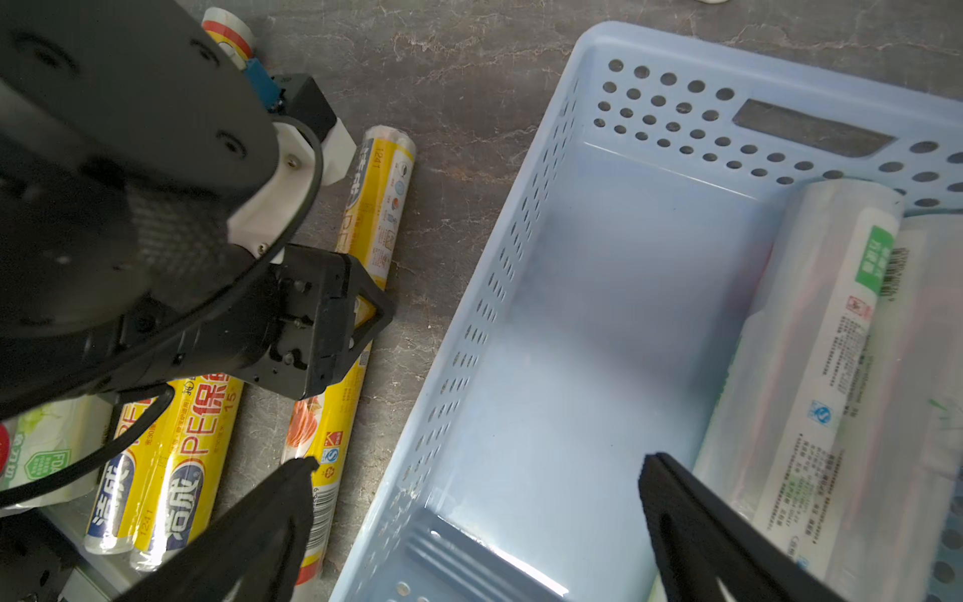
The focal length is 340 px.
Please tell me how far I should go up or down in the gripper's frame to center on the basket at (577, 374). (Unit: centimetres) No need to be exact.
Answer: 6 cm down
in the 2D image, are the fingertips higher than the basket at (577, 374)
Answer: no
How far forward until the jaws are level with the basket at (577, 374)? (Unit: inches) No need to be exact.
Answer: approximately 5 in
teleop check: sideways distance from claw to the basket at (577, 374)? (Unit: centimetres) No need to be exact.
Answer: 7 cm to the right
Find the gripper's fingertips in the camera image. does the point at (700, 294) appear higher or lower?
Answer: higher
